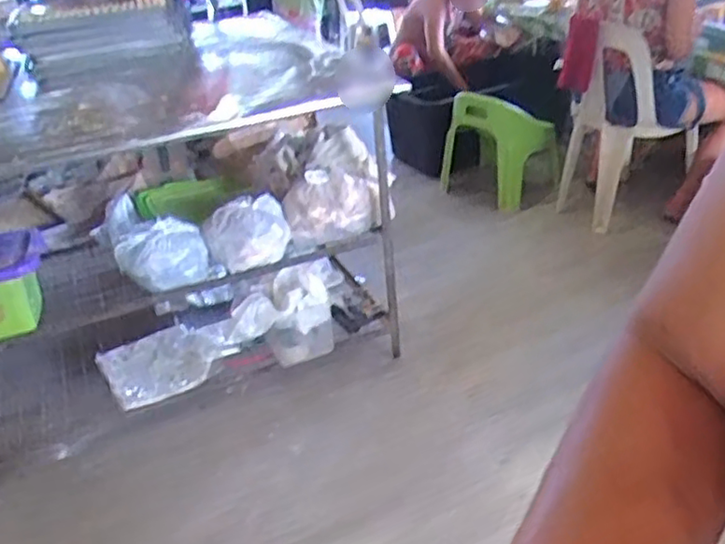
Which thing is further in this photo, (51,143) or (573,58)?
(573,58)

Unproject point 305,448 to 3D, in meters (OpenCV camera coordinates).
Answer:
(-0.159, 0.486, 1.827)

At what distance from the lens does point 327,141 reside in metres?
1.91

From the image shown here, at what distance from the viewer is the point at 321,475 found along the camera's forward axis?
1764mm

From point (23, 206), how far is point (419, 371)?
1451 mm

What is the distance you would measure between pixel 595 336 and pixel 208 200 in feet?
4.79

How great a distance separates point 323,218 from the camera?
1.87 m

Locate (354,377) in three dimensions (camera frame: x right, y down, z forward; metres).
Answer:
(-0.024, 0.321, 2.019)

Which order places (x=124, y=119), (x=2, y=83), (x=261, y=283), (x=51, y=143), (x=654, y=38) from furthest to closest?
(x=654, y=38) > (x=2, y=83) > (x=261, y=283) > (x=124, y=119) > (x=51, y=143)

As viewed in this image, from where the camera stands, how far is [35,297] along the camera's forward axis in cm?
165.3

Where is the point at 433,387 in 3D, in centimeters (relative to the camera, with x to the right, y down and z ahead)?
(21.8, 35.2, 202.0)

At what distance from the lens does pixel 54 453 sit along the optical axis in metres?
1.87

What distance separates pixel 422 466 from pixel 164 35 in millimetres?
1768

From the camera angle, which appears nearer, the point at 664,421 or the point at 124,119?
the point at 664,421

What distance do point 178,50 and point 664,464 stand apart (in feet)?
7.76

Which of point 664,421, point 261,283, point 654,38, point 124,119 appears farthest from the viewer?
point 654,38

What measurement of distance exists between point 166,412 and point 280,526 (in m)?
0.58

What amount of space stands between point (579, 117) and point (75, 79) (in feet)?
6.36

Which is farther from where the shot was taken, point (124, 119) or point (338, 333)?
point (338, 333)

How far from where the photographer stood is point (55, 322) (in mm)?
1718

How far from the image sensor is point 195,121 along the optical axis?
61.21 inches

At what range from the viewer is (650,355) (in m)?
0.33

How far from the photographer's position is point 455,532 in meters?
1.53
